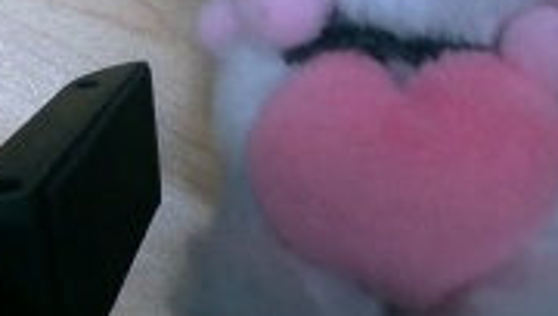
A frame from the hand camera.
Q: What margin of depth does point (38, 13) have over the plush toy at (426, 94), in meters?
A: 0.058 meters
Q: how far is the plush toy at (426, 94) from point (218, 308) in real life
Answer in meters.
A: 0.027 meters
Q: From this vantage point, how far off is point (1, 51), in meters?
A: 0.117 meters
Q: Distance, point (13, 116) to point (292, 51), in meters?
A: 0.074 meters
Q: Report the depth value at point (292, 51). Answer in meters.
A: 0.061 meters
Q: What is the direct line distance between point (38, 13) and point (320, 32), in meters?
A: 0.071 meters
Q: what is distance between point (51, 54) and point (1, 51)
Answer in meters.
A: 0.009 meters
